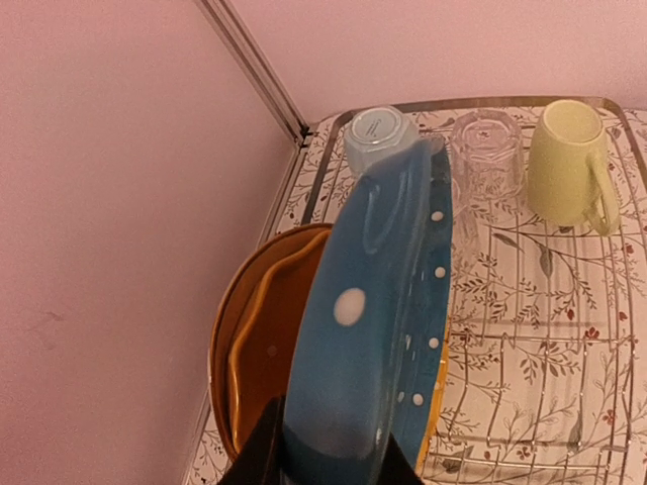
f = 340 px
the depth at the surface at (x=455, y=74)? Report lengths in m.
around 0.424 m
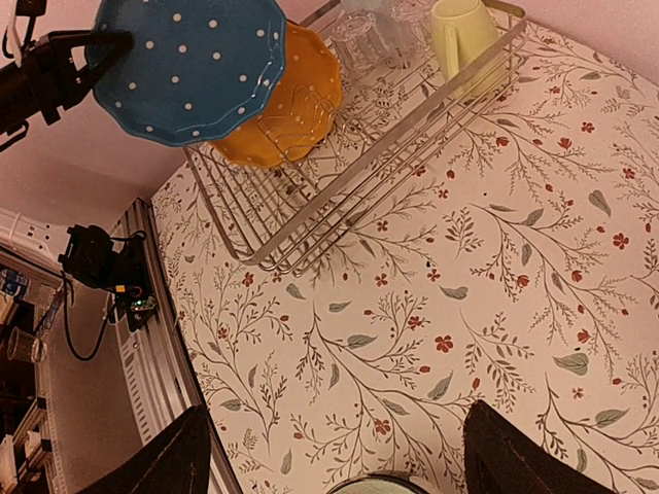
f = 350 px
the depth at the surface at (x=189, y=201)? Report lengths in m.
around 0.582 m
